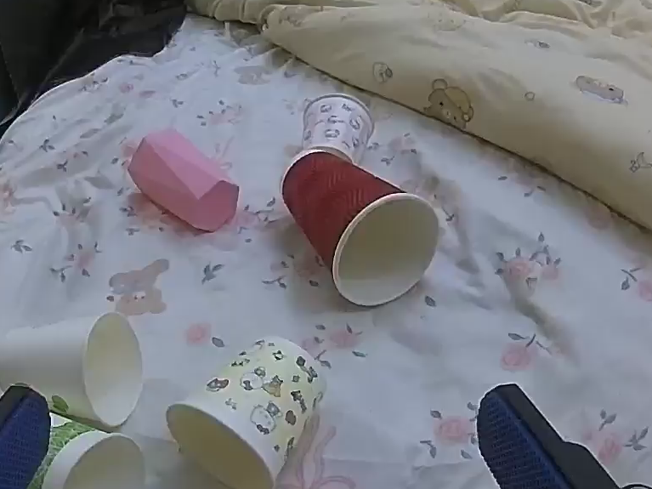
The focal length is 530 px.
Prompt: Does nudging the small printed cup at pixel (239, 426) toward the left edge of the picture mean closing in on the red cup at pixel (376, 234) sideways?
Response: no

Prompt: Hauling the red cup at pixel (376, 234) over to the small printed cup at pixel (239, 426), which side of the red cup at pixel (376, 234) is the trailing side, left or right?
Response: right

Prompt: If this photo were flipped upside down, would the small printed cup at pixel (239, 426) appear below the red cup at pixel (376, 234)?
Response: no

